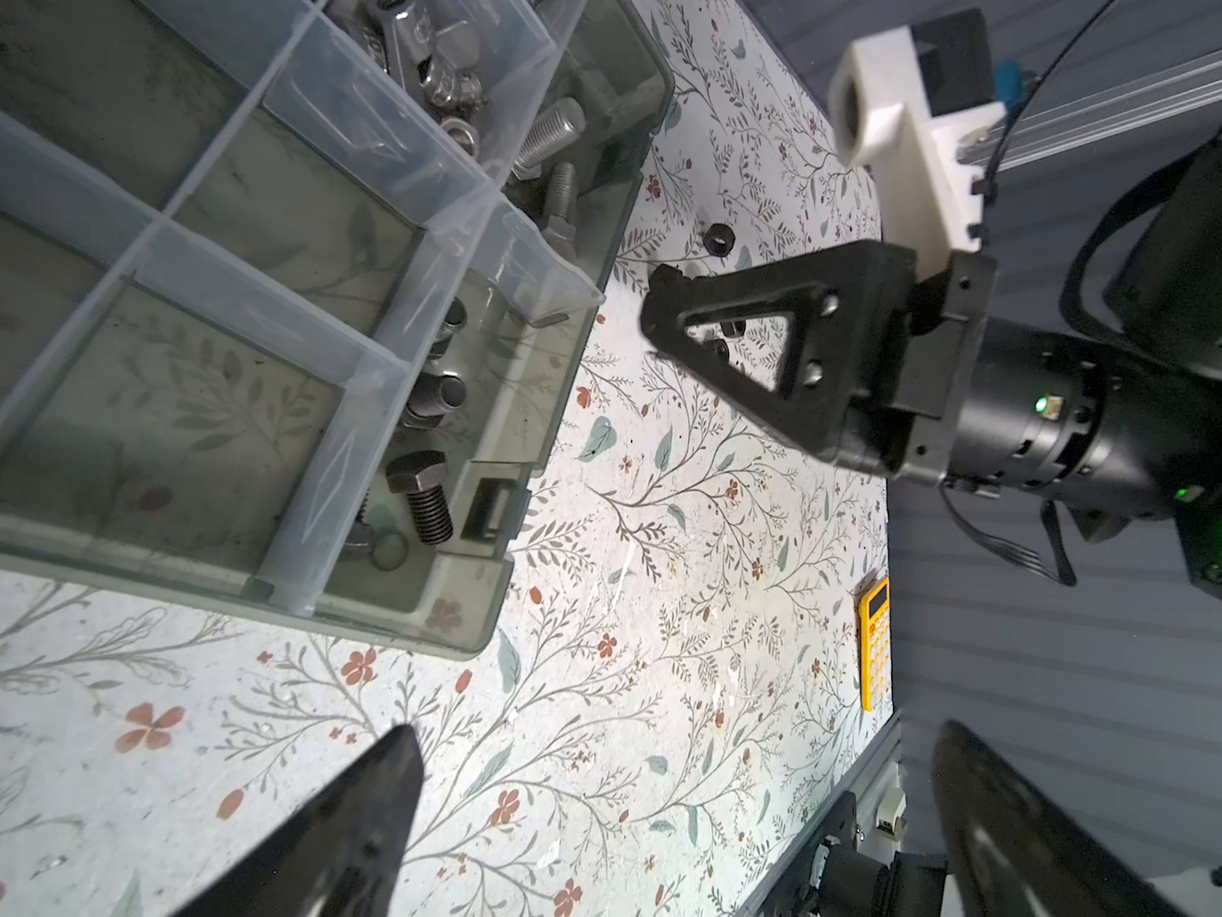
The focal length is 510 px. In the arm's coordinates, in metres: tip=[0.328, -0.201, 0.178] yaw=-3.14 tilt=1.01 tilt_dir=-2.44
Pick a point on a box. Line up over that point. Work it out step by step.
Box: at (204, 429)
Where the gripper would land: (387, 654)
Error right in the picture: about -0.043 m
Error up in the picture: about 0.068 m
Picture right, in the arm's axes = (cos(yaw), sin(yaw)) = (cos(-3.14), sin(-3.14)) = (-1.000, -0.002)
Picture up, in the arm's axes = (-sin(yaw), cos(yaw)) = (0.002, -1.000)
Move = error right * picture right + error up * picture up = -0.043 * (-1.000, -0.002) + 0.068 * (0.002, -1.000) = (0.043, -0.068) m
Goal = tip + move = (0.328, -0.201) + (0.043, -0.068) = (0.371, -0.269) m
Distance to move = sqrt(0.043^2 + (-0.068)^2) = 0.080 m
Lined up already (within 0.02 m)? 0.080 >= 0.02, so no
